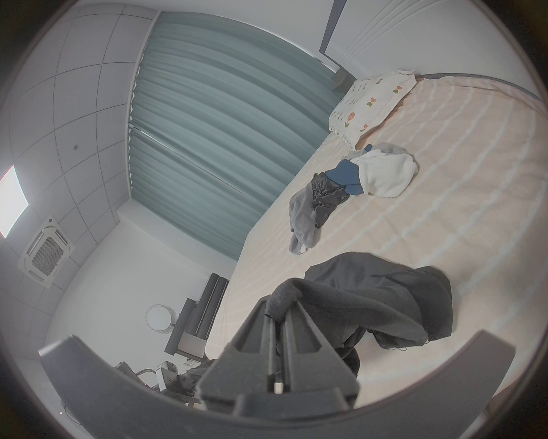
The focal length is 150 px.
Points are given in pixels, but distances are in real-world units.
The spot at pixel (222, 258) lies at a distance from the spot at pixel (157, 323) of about 5.8 ft.
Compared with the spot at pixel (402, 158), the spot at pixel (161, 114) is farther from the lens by 3.5 ft.
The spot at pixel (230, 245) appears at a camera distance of 9.0 ft.
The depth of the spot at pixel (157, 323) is 6.0 ft.
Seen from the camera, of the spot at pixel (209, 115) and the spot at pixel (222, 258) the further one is the spot at pixel (222, 258).
